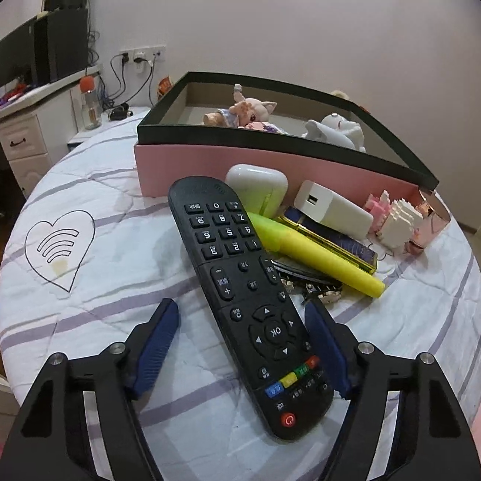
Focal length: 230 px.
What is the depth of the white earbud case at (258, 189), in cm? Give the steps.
Physical size ≈ 4.1 cm
Edge pixels: (225, 180), (283, 197)
Size in the image = sqrt((283 - 225)^2 + (197 - 180)^2) = 60 px
Distance = focal length * physical size / size in the image = 230 * 4.1 / 60 = 15.7 cm
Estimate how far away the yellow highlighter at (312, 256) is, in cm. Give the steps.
Physical size ≈ 1.5 cm
Edge pixels: (308, 266), (319, 244)
Size in the image = sqrt((319 - 308)^2 + (266 - 244)^2) = 25 px
Distance = focal length * physical size / size in the image = 230 * 1.5 / 25 = 13.8 cm
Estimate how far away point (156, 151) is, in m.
0.139
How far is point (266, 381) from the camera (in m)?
0.082
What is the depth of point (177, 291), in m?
0.119
